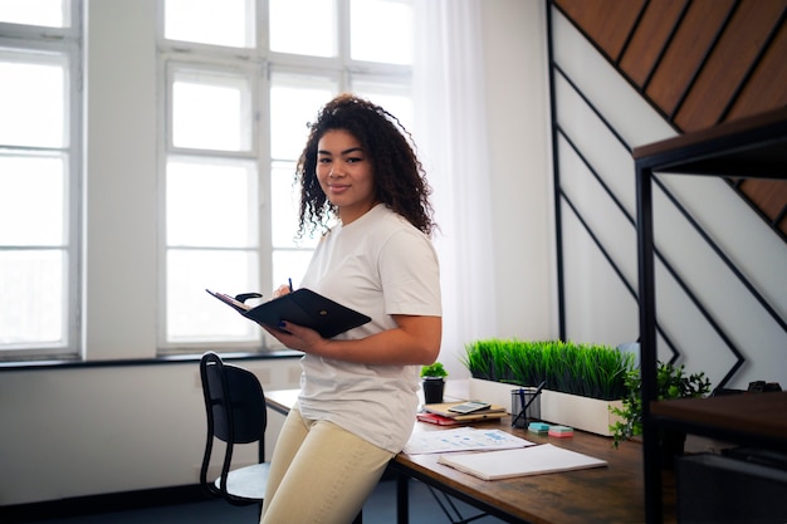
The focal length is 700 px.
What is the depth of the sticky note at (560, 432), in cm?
176.5
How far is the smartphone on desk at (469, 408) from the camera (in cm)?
201.7
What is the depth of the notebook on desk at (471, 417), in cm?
200.2
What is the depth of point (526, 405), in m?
1.915
